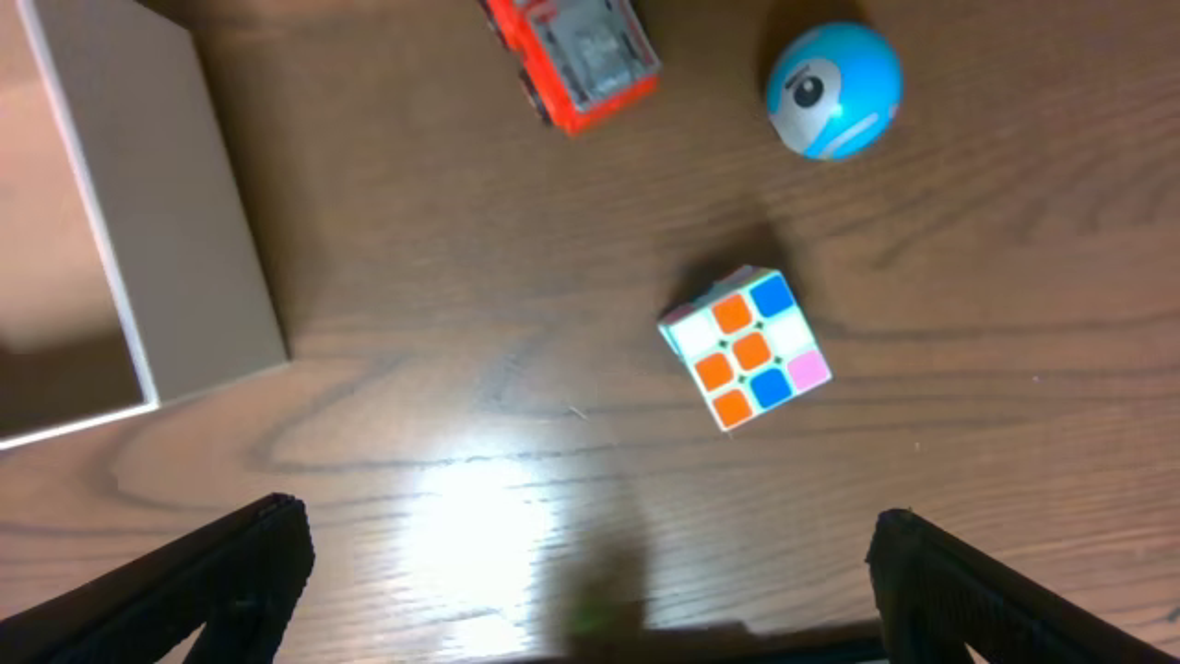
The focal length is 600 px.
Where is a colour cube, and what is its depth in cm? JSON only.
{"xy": [740, 334], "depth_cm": 26.7}
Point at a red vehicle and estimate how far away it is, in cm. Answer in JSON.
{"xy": [579, 45], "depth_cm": 23.8}
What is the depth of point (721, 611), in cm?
34.2
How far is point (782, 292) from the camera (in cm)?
26.4
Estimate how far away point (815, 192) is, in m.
0.313
